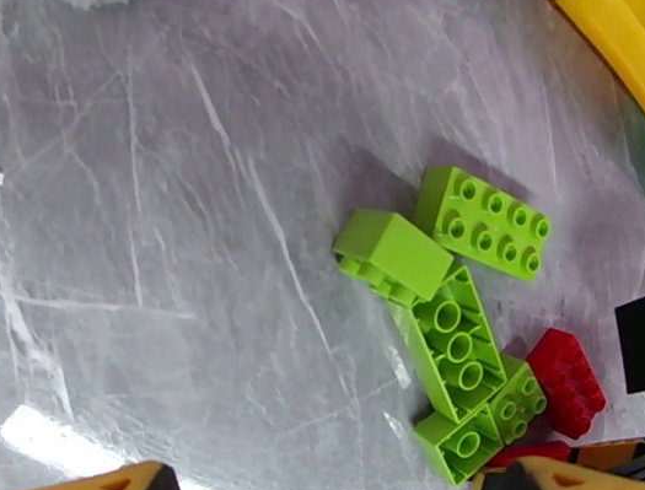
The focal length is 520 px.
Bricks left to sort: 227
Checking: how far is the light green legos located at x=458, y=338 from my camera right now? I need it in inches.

About 8 inches.

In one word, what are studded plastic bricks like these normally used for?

Building

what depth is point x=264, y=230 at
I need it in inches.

Around 7 inches.

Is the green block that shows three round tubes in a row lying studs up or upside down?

Upside down

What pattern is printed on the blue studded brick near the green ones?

There's no blue brick there; it's red and plain.

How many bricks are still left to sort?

There are 227 bricks left to sort.

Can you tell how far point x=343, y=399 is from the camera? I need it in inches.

Somewhere near 8 inches.

